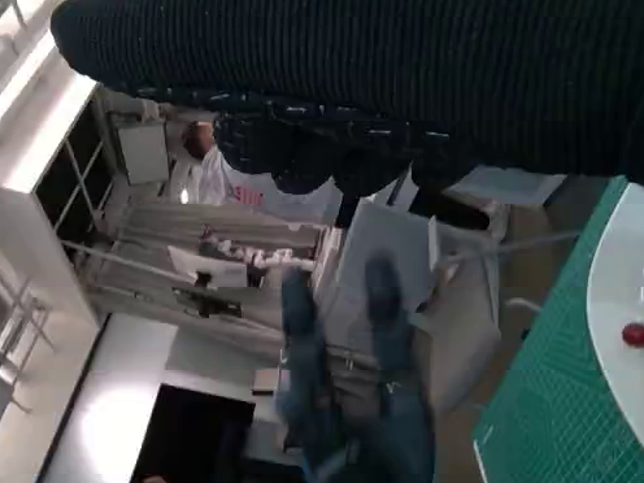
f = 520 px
Work out how much farther the spot at (303, 416) lies from the camera than the spot at (426, 86) does. Measure in centimeters. Write numbers in words.

Nineteen centimetres

So how far away from us is the spot at (536, 12) in this picture in centimeters? Write numbers in words.

Six centimetres

does the spot at (562, 108) sit further than 3 centimetres away from the lens
True or false?

True

Compute the depth of the spot at (445, 87) in camera coordinates. Measure in centimeters. Write numbers in words.

Seven centimetres

Depth of the spot at (447, 18) from the viewer in centimeters? Write numbers in words.

Six centimetres

What's the spatial distance between the spot at (536, 12) and the spot at (443, 9) in centimeters? Write numbers in words.

One centimetre

Let me know the depth of the spot at (443, 9). Measure in centimeters. Write numbers in words.

Six centimetres

